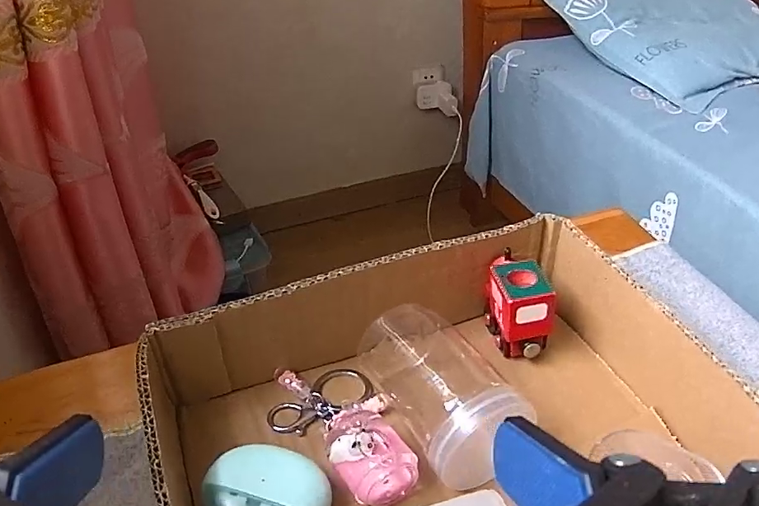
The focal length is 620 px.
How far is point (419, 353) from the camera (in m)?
0.297
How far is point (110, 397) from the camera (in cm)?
36.5
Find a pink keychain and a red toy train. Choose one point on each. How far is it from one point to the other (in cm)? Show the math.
Pink keychain: at (372, 457), depth ~ 26.8 cm
Red toy train: at (518, 293), depth ~ 31.2 cm
Difference in the image plane ~ 11.1 cm
Depth difference = 31.2 - 26.8 = 4.4 cm
Total distance = sqrt(difference in the image plane**2 + depth difference**2) = sqrt(11.1**2 + 4.4**2) = 11.9 cm
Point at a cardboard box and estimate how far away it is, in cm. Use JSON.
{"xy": [619, 364], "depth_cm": 31.6}
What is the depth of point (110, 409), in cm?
35.6
